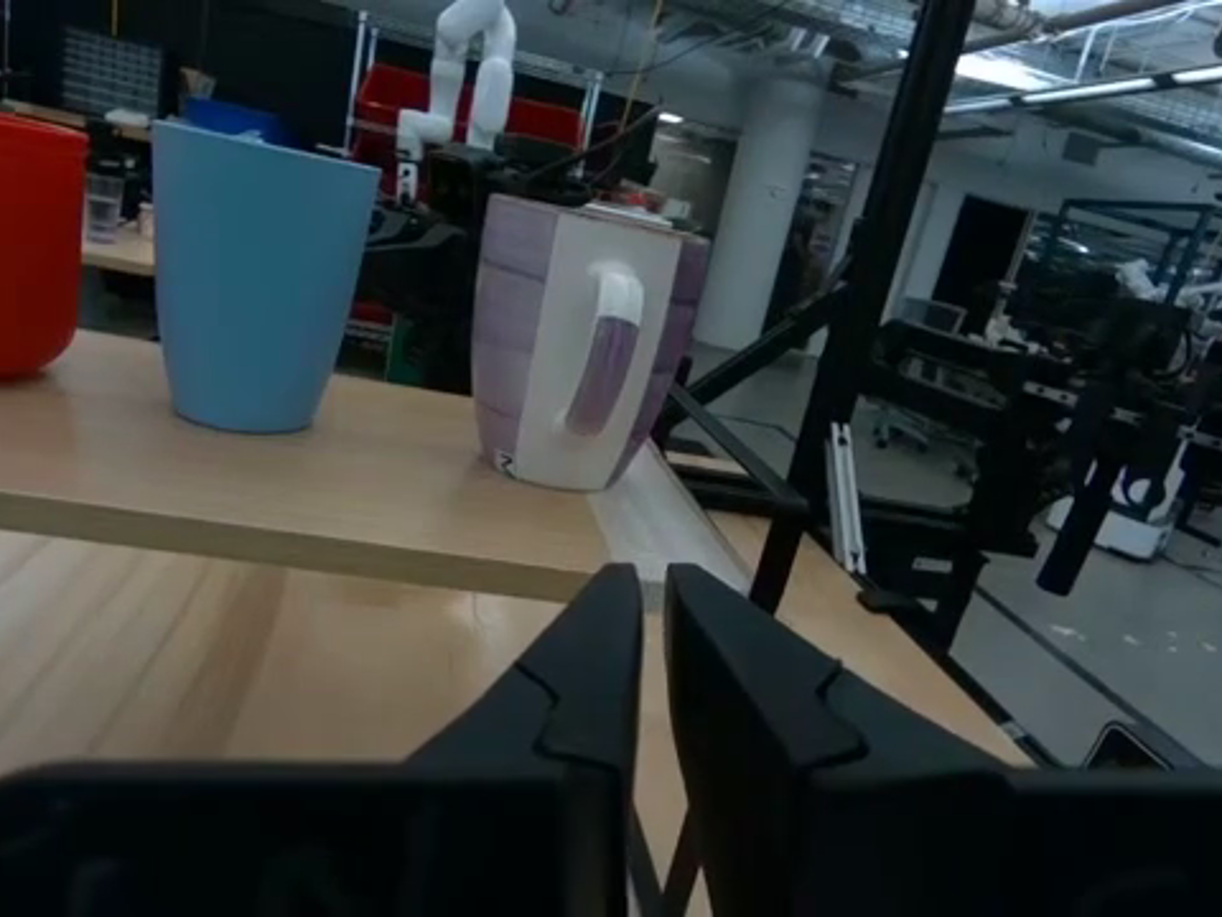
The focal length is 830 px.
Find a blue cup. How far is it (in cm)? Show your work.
Position in the image: (260, 205)
Edge pixels: (207, 423), (268, 147)
Size in the image = sqrt((268 - 207)**2 + (423 - 147)**2) = 283 px
True size ~ 10.6 cm
Depth = focal length * true size / size in the image = 830 * 10.6 / 283 = 31.1 cm
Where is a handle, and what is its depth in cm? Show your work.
Position in the image: (617, 332)
Edge pixels: (592, 434), (621, 266)
Size in the image = sqrt((621 - 592)**2 + (434 - 266)**2) = 170 px
True size ~ 6.1 cm
Depth = focal length * true size / size in the image = 830 * 6.1 / 170 = 29.8 cm
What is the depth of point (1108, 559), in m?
3.974
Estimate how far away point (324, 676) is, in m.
0.422
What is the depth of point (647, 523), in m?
0.306
